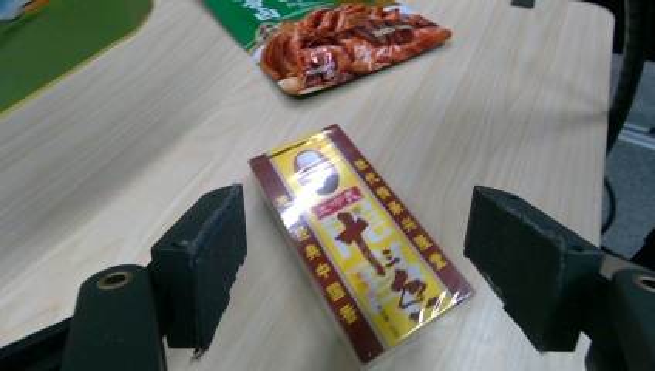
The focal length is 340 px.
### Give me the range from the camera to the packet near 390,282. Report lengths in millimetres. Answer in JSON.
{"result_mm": 146}

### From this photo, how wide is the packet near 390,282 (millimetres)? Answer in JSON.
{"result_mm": 58}

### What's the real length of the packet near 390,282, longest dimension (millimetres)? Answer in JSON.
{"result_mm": 115}

